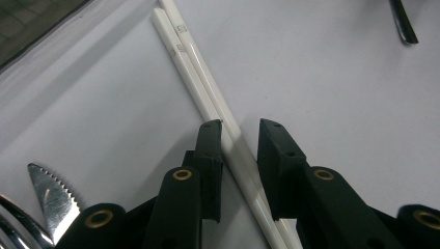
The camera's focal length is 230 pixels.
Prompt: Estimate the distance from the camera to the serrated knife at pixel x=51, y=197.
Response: around 9.3cm

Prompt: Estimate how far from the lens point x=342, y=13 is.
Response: around 15.7cm

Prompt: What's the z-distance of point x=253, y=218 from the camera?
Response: around 10.5cm

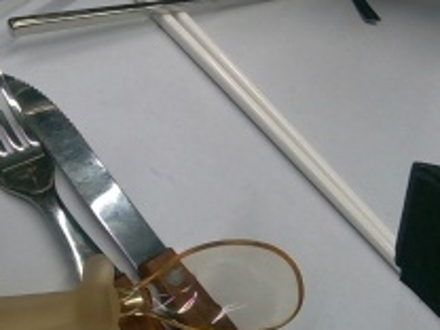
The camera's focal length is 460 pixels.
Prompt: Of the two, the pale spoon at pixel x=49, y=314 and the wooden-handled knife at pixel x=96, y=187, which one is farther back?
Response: the wooden-handled knife

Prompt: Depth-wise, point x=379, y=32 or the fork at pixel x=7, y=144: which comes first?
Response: the fork at pixel x=7, y=144

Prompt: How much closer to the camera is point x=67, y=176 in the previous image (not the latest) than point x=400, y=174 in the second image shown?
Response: 11.7cm

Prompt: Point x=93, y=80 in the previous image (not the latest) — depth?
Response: around 11.8cm

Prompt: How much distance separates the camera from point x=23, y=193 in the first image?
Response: around 9.5cm

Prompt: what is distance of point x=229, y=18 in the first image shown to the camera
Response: around 14.3cm

